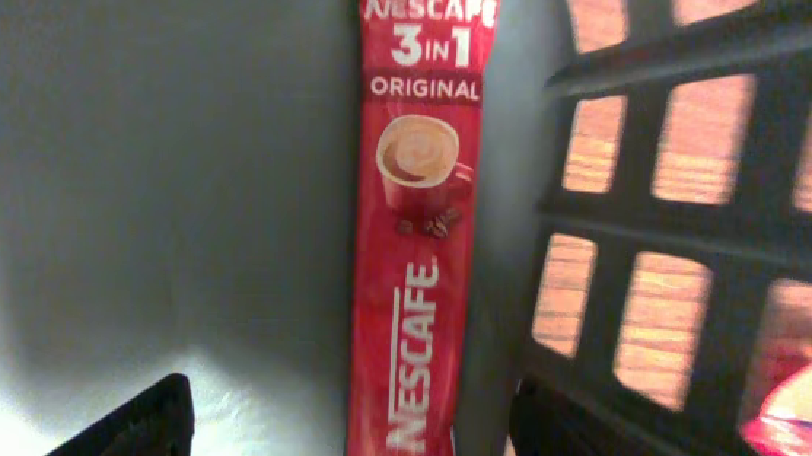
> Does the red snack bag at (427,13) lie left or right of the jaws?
right
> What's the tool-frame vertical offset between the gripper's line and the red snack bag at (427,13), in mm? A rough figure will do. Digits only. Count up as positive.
70
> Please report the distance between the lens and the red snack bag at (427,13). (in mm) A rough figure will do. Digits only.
104
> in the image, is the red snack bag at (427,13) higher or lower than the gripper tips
higher
